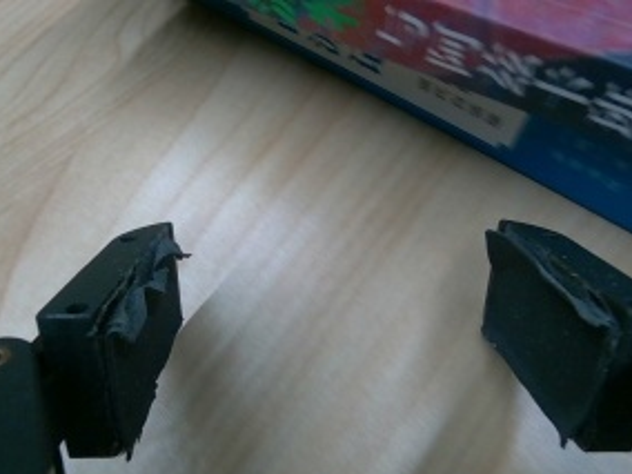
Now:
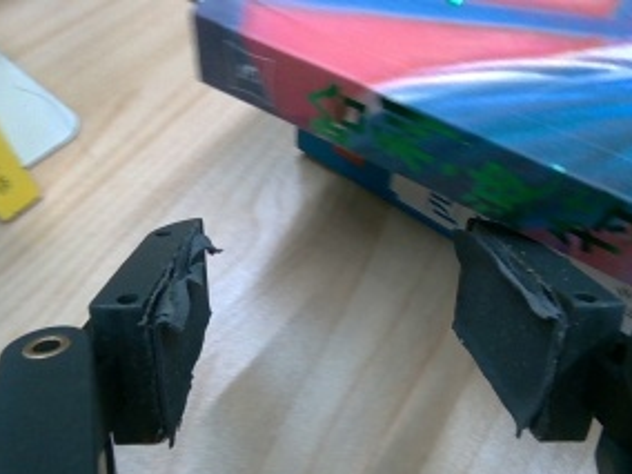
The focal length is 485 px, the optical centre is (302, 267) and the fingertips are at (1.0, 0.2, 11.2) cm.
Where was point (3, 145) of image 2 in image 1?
out of view
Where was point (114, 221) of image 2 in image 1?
out of view
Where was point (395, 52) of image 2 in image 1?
out of view
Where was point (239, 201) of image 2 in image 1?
[106, 31]
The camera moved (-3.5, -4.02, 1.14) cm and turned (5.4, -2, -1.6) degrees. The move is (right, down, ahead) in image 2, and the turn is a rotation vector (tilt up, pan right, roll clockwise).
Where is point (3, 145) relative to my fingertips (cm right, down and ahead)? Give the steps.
Same point in image 1: out of view, so can't triangulate
Depth by eye ≈ 13.0 cm
Right of the camera = (x − centre x) × depth / focal length = (3 − 302) × 13.0 / 485 = -8.0 cm
Down from the camera = (y − centre y) × depth / focal length = (145 − 267) × 13.0 / 485 = -3.3 cm
Offset = (right, down, depth) − fingertips = (-8.0, -3.3, 13.0) − (1.0, 0.2, 11.2) = (-9.0, -3.5, 1.8) cm
Between the fingers? no
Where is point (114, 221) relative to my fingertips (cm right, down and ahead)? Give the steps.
Same point in image 1: out of view, so can't triangulate
Depth by eye ≈ 14.4 cm
Right of the camera = (x − centre x) × depth / focal length = (114 − 302) × 14.4 / 485 = -5.6 cm
Down from the camera = (y − centre y) × depth / focal length = (221 − 267) × 14.4 / 485 = -1.4 cm
Offset = (right, down, depth) − fingertips = (-5.6, -1.4, 14.4) − (1.0, 0.2, 11.2) = (-6.6, -1.6, 3.2) cm
Between the fingers? no
